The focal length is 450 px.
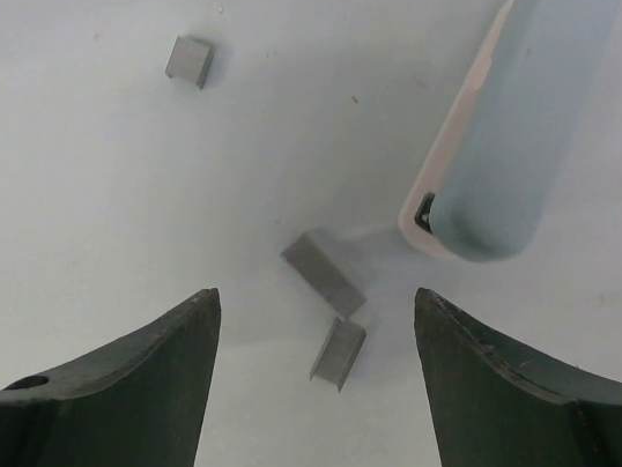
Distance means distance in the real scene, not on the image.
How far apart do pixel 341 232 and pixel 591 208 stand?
10.4cm

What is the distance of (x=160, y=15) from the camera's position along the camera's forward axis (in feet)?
0.57

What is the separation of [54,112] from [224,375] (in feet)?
0.39

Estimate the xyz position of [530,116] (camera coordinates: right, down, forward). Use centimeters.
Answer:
(6.5, -3.5, 13.3)

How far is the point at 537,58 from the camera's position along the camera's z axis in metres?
0.14

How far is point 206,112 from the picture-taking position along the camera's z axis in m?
0.17

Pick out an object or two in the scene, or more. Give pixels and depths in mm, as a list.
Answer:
- bench (83, 173): 174 mm

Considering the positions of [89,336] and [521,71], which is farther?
[89,336]

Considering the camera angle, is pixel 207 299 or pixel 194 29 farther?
pixel 194 29

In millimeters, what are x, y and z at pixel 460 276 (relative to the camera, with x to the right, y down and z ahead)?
(60, 18, 181)

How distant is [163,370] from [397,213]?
0.11 metres

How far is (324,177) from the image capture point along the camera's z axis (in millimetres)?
178

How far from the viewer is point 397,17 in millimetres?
178

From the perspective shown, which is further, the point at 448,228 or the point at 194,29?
the point at 194,29

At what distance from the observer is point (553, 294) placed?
0.599 feet

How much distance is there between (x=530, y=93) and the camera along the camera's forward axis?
13.3 centimetres

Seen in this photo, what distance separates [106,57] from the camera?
0.17 metres

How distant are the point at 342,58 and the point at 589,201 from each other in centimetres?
11.6
